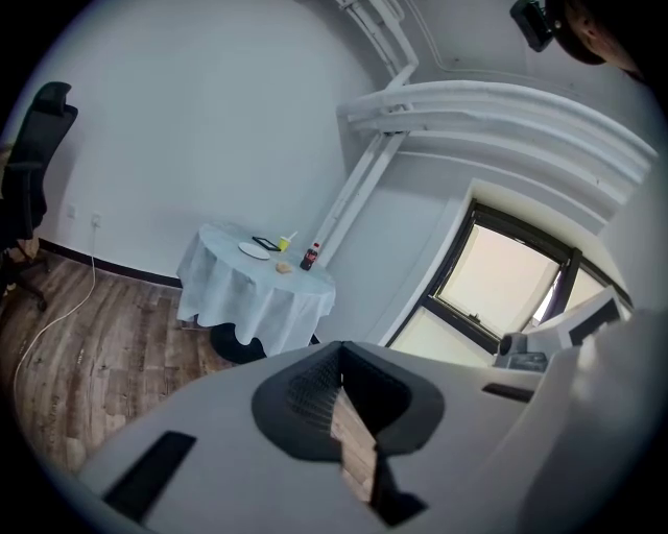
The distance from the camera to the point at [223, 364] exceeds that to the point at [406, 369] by 0.690 m.
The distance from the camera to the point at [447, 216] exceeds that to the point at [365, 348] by 0.762 m.
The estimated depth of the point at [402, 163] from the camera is 1.158 m.
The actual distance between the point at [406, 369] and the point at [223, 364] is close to 1.143 m.
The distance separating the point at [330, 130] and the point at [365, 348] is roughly 1.646 m.
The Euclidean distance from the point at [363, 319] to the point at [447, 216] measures 0.893 m.
